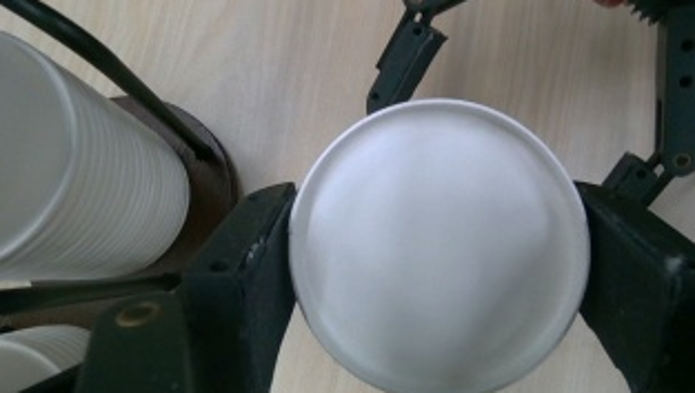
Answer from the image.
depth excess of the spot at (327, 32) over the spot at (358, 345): 7.1 inches
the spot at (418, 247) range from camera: 3.4 inches
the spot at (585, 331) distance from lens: 9.5 inches
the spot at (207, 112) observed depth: 10.3 inches
